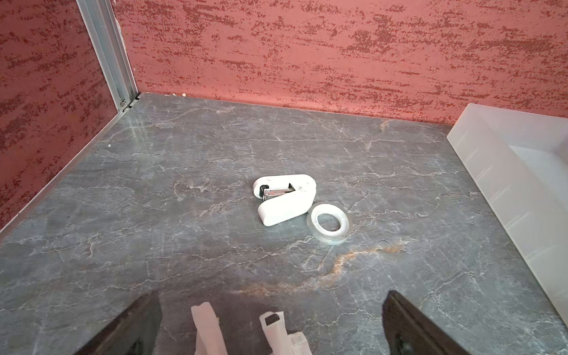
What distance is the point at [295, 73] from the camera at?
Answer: 40.8 cm
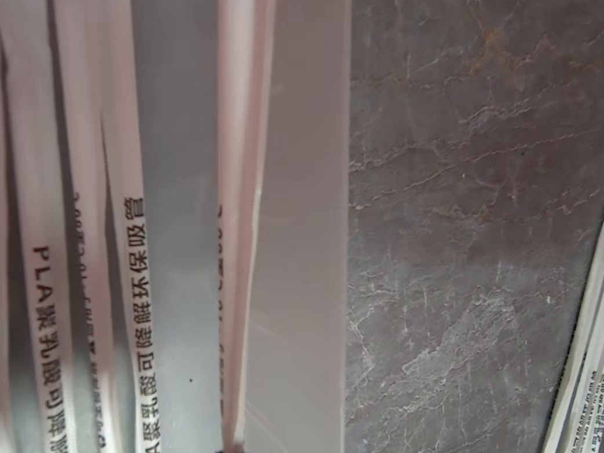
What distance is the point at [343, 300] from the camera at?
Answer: 17.9 cm
